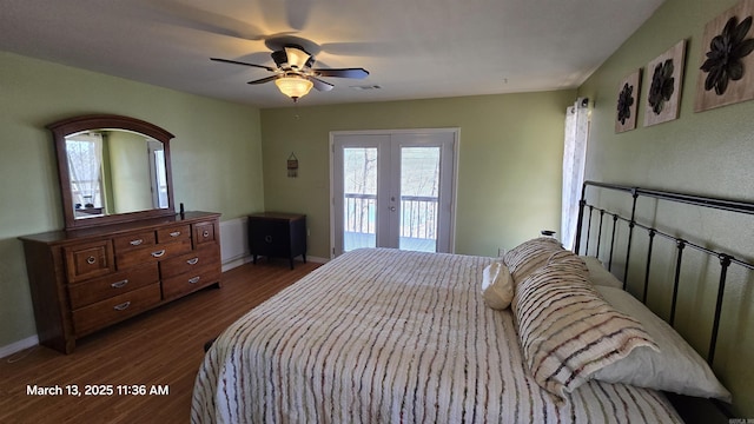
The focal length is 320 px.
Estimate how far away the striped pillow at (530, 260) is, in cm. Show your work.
Endpoints: (510, 273), (557, 239)
True size ≈ 36.2 cm
Apparent size = √((557 − 510)² + (273 − 239)²) = 58 px
Distance = focal length × true size / apparent size = 320 × 36.2 / 58 = 199.7 cm
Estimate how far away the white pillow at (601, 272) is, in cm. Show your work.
Endpoints: (585, 255), (619, 289)
True size ≈ 26.4 cm
Apparent size = √((619 − 585)² + (289 − 255)²) = 48 px
Distance = focal length × true size / apparent size = 320 × 26.4 / 48 = 176.0 cm
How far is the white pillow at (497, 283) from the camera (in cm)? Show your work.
Endpoints: (497, 261), (497, 310)
True size ≈ 27.4 cm
Apparent size = 310 − 261 = 49 px
Distance = focal length × true size / apparent size = 320 × 27.4 / 49 = 178.9 cm
